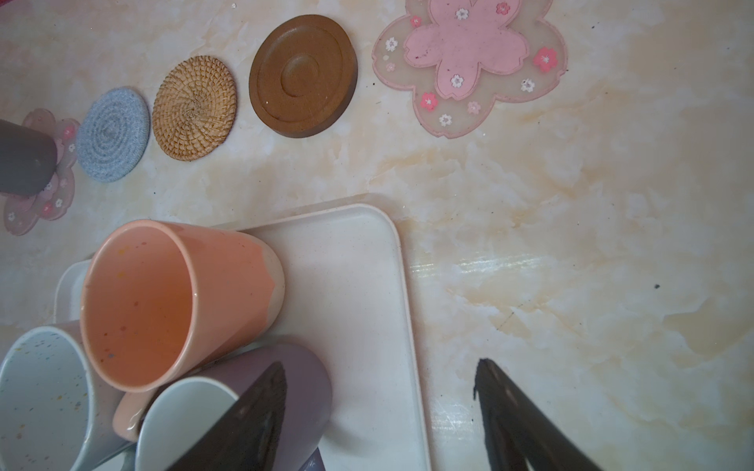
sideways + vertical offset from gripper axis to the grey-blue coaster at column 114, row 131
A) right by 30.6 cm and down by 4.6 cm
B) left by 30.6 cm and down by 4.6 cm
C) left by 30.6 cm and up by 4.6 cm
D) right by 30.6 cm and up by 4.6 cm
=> C
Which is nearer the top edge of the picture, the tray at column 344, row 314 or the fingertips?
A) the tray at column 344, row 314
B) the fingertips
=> A
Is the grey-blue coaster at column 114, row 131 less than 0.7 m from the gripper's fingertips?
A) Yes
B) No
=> A
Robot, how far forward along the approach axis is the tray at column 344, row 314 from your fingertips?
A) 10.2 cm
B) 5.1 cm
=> A
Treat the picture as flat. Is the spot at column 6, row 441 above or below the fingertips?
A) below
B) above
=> A
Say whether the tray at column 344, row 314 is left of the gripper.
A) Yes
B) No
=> A
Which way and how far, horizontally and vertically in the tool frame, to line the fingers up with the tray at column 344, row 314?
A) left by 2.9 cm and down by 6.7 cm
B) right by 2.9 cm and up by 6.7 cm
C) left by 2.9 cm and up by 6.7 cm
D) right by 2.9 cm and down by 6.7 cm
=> A
